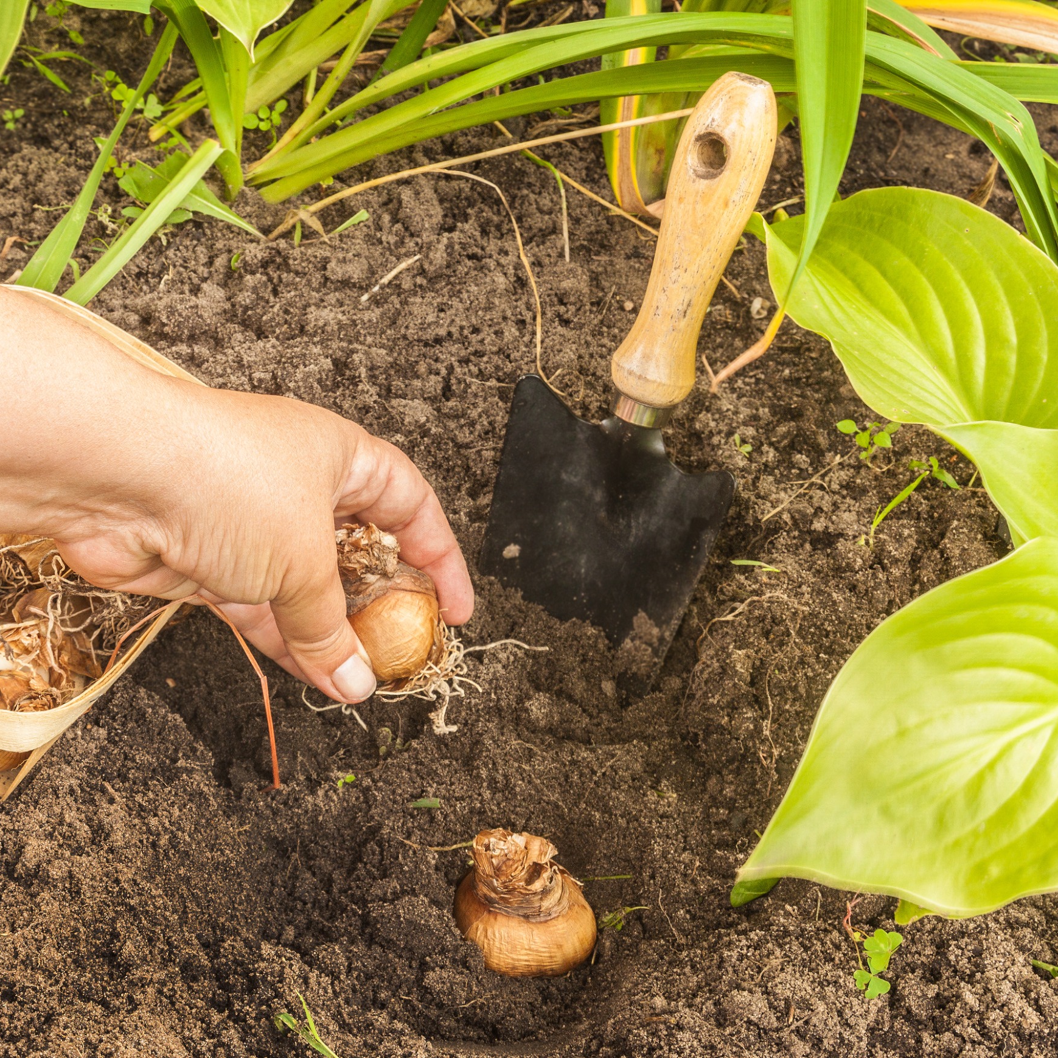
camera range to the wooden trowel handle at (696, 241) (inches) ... 15
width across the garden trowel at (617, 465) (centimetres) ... 9
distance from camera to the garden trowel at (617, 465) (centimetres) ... 47
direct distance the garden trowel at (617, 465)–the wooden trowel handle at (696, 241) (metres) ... 0.11
